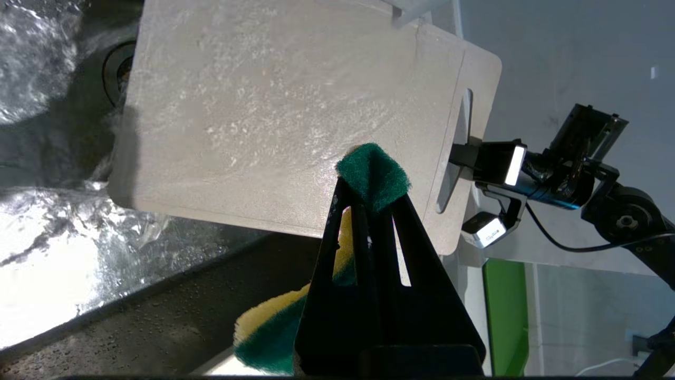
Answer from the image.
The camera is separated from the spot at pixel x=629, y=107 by 48.6cm.
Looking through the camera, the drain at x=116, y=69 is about 43.8cm away.
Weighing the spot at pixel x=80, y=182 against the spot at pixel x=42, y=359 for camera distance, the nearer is the spot at pixel x=42, y=359.
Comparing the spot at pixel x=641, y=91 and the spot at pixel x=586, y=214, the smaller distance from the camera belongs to the spot at pixel x=586, y=214.
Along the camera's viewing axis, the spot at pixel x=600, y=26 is 47.8cm out.
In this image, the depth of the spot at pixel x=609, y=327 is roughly 90.1cm.
